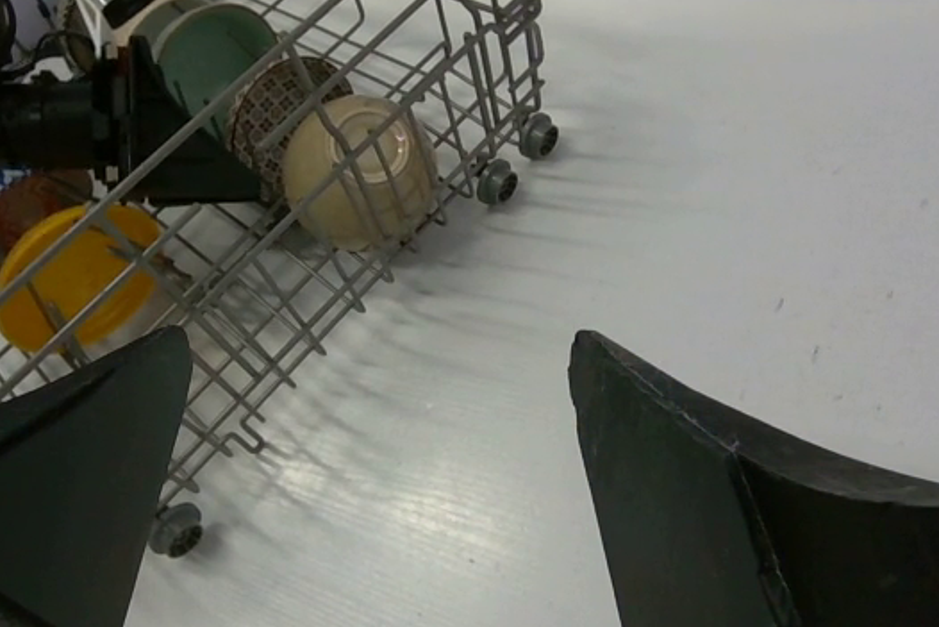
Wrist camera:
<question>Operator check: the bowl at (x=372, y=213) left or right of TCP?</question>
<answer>Left</answer>
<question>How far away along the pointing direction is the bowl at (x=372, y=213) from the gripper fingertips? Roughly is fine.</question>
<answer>9 in</answer>
